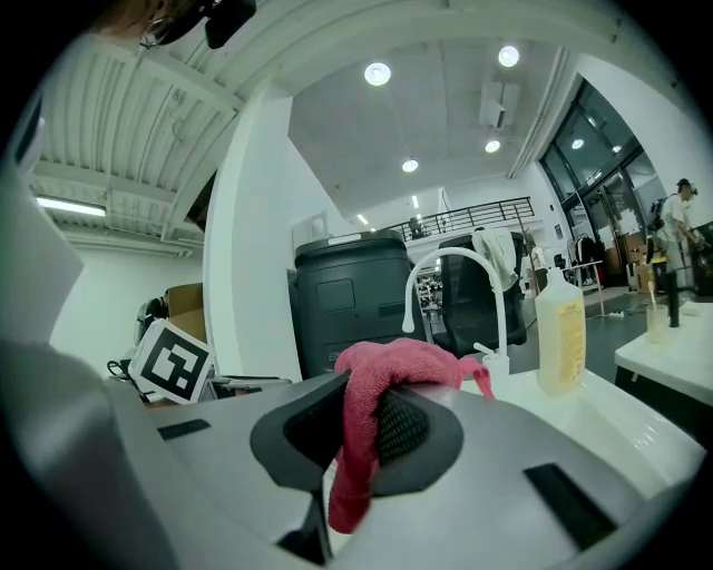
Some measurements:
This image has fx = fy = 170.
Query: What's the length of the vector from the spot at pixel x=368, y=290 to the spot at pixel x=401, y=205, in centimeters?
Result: about 635.2 cm
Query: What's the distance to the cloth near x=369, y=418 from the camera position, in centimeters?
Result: about 8.0 cm
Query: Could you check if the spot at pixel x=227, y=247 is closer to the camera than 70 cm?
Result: yes
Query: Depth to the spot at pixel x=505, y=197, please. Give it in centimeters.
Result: about 448.9 cm
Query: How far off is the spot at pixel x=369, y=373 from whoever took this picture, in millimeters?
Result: about 83 mm
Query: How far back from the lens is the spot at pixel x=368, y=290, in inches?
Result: about 27.0 in
